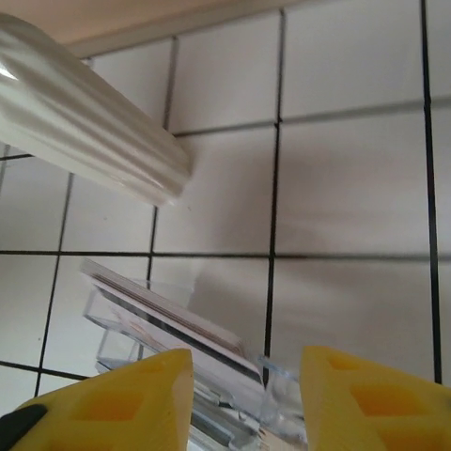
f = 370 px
Q: Tell me whether the jaws would still fall short of the ribbed white vase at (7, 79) once pushed 0.05 m along their axis. (Y/N)
A: Y
Q: Say whether the ribbed white vase is left of the gripper. (Y/N)
A: Y
Q: In the gripper's own coordinates, how far up or down is the ribbed white vase from its approach axis?
A: Estimate: 0.060 m up.
